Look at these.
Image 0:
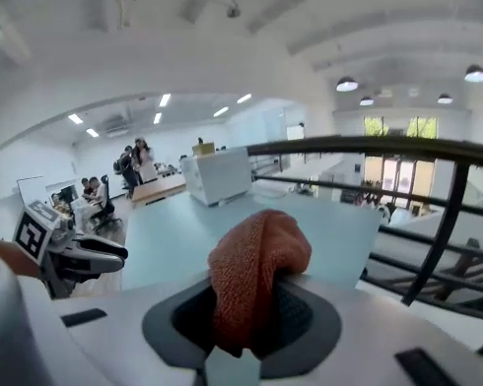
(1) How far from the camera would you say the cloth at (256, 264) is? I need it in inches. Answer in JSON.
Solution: {"answer_in": 3.1}
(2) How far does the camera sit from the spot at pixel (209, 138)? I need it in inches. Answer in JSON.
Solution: {"answer_in": 240.8}
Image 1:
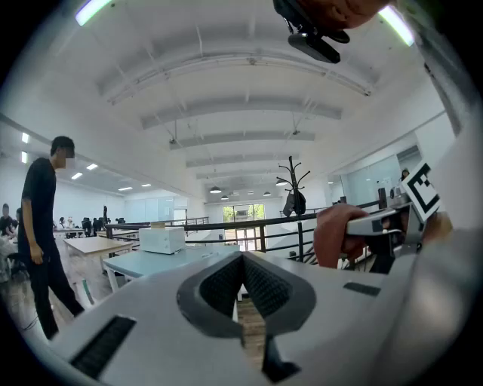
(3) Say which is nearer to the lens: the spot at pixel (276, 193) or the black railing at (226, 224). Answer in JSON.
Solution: {"answer": "black railing at (226, 224)"}
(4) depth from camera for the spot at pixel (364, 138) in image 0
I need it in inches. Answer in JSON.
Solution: {"answer_in": 19.7}
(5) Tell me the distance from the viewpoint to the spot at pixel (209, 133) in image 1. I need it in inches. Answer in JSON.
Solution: {"answer_in": 145.4}
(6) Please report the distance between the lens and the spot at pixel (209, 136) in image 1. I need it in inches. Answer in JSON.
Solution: {"answer_in": 153.9}
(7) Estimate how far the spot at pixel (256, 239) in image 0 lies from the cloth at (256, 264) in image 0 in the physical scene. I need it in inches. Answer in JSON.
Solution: {"answer_in": 0.6}
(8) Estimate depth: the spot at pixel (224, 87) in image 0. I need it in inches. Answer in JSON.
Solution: {"answer_in": 109.8}
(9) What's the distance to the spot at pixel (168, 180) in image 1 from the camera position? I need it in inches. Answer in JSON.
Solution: {"answer_in": 160.4}
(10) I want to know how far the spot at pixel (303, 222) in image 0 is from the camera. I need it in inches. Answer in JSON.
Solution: {"answer_in": 20.0}
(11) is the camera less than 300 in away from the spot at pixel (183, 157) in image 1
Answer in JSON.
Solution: {"answer": true}
